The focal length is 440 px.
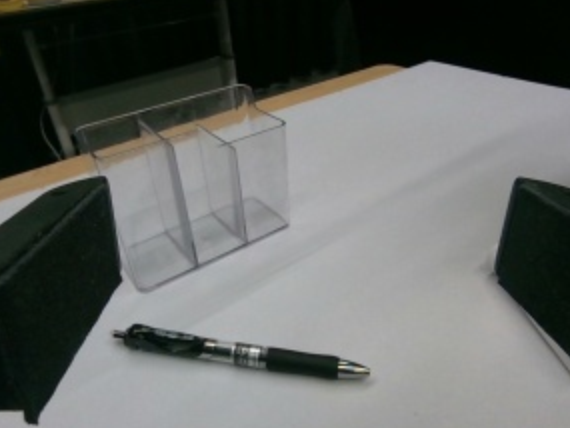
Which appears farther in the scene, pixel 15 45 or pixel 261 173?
pixel 15 45

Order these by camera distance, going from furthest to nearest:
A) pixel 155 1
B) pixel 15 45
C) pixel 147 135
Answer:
1. pixel 15 45
2. pixel 155 1
3. pixel 147 135

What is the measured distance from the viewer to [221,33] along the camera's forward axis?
188.5 cm

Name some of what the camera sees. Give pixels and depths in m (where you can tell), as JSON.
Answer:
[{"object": "clear plastic organizer", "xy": [187, 187]}, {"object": "black pen", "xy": [241, 355], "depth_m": 0.237}]

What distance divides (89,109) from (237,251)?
1641mm

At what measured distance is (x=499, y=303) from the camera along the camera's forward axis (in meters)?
0.269

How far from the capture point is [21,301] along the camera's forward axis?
0.067 meters

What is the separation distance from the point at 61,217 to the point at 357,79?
0.696m

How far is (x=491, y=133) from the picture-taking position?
1.546 feet

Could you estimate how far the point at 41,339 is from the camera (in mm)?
71

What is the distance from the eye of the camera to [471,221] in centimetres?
34.1

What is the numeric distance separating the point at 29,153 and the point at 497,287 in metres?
1.988

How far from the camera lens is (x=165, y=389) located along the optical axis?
23.1cm

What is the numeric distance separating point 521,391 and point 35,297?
23.1 centimetres

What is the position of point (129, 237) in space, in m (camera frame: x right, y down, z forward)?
(-0.098, 0.014, 0.270)

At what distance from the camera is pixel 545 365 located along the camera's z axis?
0.229 meters

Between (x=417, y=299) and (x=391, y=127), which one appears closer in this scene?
(x=417, y=299)

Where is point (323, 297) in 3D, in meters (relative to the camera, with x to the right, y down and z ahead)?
(0.025, 0.054, 0.283)
